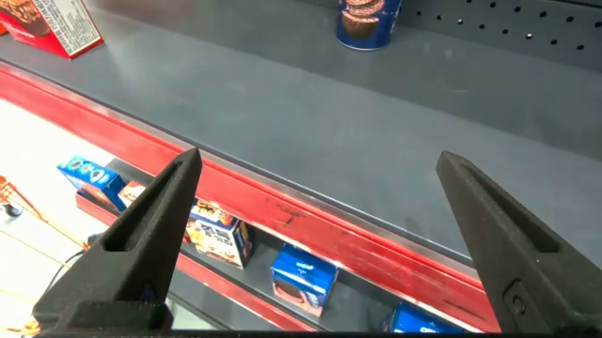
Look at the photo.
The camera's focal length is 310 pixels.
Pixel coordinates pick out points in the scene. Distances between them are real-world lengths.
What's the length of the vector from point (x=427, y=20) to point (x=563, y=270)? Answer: 15.6 in
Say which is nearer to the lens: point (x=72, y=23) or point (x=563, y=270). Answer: point (x=563, y=270)
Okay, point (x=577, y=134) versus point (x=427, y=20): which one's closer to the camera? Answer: point (x=577, y=134)
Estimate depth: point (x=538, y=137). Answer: 11.7 in
